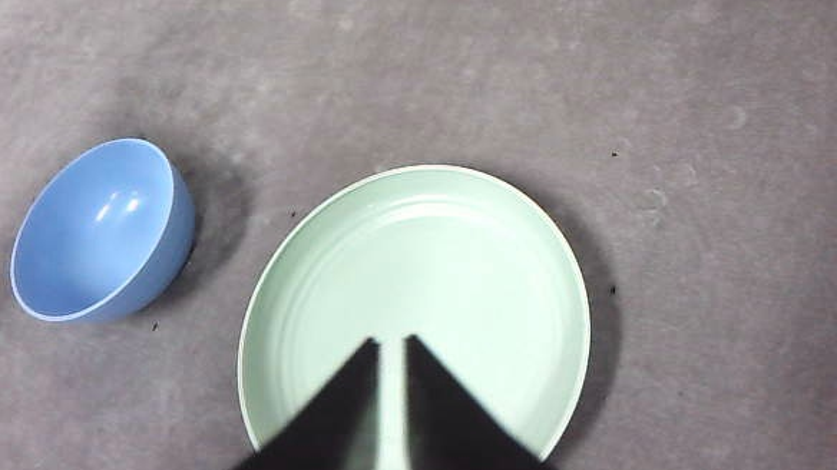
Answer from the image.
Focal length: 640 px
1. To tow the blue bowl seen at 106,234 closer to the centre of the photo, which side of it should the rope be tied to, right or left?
right
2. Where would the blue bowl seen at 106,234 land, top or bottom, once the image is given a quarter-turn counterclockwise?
bottom
